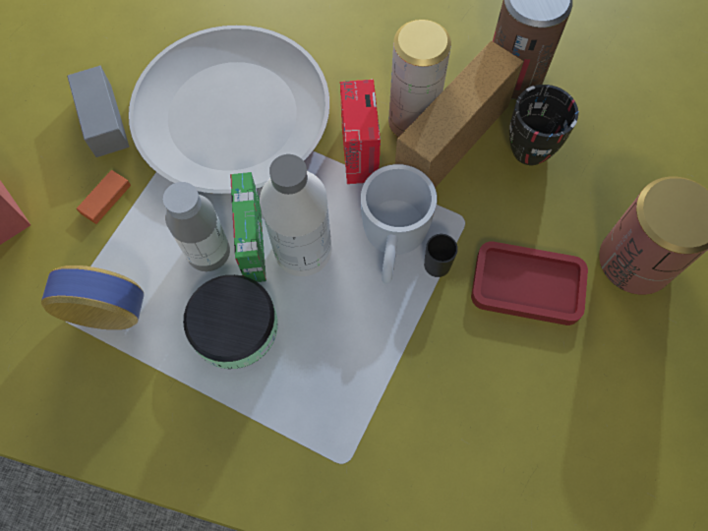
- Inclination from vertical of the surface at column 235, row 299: 90°
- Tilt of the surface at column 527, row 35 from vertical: 0°
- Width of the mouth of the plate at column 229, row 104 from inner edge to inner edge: 206 mm
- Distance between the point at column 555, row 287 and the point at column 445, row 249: 112 mm
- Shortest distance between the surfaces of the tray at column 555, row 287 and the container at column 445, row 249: 24 mm
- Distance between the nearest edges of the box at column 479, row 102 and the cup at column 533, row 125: 19 mm
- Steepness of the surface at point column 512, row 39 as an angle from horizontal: 90°
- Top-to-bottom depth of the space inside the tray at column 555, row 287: 8 mm
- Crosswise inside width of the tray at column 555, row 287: 54 mm
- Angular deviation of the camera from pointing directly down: 22°
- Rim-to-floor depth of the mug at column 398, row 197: 59 mm
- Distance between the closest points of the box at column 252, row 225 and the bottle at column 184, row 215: 14 mm
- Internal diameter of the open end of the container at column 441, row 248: 27 mm
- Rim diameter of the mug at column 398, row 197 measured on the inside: 62 mm
